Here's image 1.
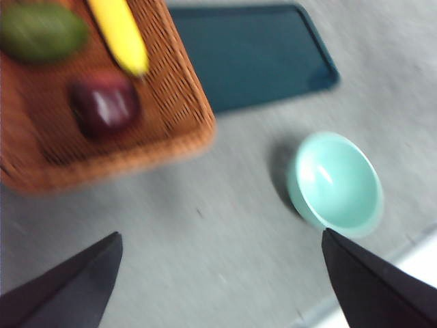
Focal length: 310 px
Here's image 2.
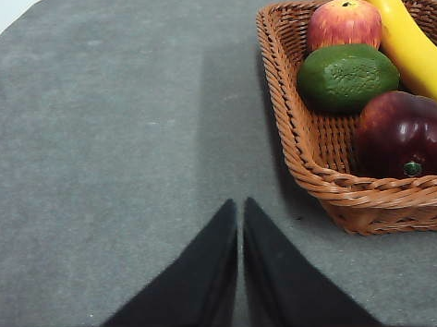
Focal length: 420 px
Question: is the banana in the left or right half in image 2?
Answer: right

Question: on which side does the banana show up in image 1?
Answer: left

